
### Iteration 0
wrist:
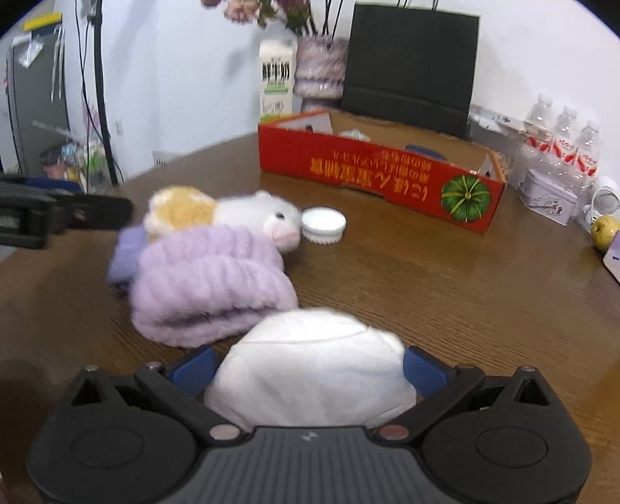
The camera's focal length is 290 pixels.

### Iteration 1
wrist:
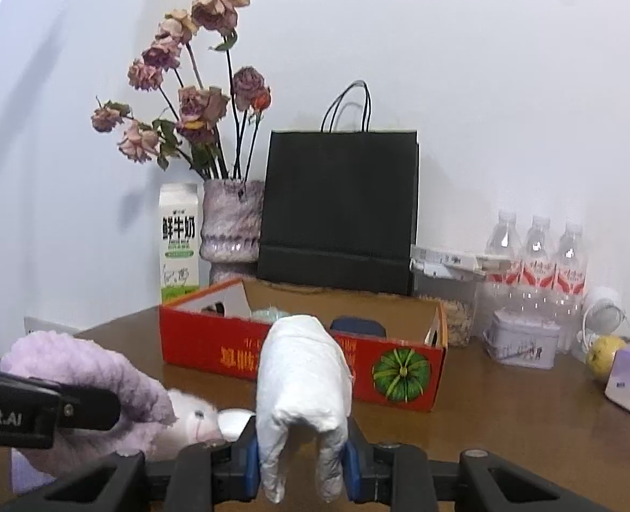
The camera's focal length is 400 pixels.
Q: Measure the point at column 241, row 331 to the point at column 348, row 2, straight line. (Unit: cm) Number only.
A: 68.7
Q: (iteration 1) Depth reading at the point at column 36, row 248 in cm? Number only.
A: 106.9
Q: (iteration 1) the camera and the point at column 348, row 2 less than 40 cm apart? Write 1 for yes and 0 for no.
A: 0
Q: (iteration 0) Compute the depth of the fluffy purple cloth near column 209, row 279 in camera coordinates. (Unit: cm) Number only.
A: 14.3
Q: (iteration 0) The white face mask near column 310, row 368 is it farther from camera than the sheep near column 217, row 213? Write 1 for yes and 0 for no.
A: 0
